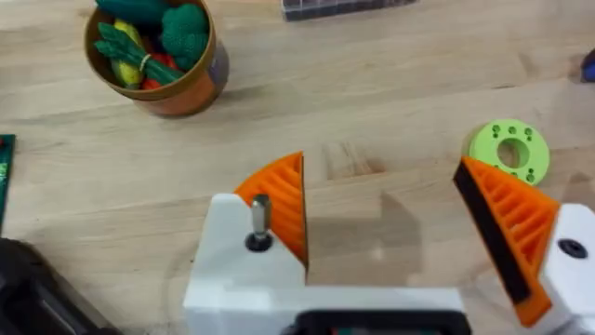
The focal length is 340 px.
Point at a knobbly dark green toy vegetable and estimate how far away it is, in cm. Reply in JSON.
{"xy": [184, 37], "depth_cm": 31.0}
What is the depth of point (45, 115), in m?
0.375
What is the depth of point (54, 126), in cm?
37.3
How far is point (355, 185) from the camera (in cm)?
36.1
